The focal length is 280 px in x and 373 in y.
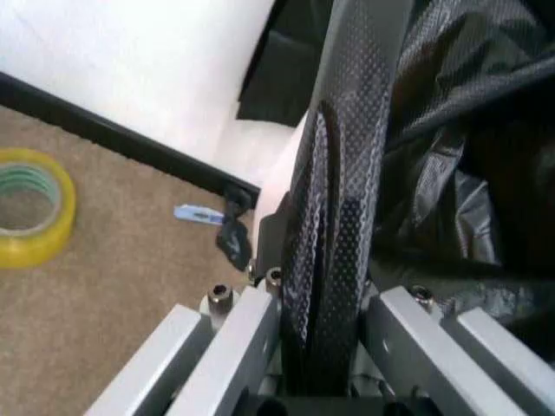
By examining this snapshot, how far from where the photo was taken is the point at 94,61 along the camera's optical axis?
0.392 meters

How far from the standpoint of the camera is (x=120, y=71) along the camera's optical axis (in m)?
0.405

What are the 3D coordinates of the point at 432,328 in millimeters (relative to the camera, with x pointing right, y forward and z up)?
(41, 72, -23)

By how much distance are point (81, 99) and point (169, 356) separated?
0.479 metres

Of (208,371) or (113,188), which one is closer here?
(208,371)

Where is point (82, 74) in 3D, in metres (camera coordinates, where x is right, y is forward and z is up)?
(-0.279, 0.405, 0.148)

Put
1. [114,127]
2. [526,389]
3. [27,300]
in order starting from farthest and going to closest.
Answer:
[114,127] > [27,300] > [526,389]

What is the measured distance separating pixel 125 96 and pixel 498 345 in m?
0.489

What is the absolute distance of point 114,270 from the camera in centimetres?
43.2

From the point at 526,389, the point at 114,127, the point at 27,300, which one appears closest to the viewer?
the point at 526,389

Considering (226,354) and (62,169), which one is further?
(62,169)

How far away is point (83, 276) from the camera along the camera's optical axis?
406 millimetres

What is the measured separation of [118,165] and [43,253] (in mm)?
161

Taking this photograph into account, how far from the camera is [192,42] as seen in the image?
38.4 cm

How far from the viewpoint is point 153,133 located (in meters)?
0.485

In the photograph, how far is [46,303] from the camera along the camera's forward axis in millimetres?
371

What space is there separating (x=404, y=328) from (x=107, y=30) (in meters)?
0.435

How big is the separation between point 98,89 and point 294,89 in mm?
296

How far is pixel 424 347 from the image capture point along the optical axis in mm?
68

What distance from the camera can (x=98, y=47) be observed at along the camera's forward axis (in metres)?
0.379

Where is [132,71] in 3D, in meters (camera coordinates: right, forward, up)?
(-0.207, 0.406, 0.151)

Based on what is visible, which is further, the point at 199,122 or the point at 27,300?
the point at 199,122

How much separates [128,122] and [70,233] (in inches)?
6.19
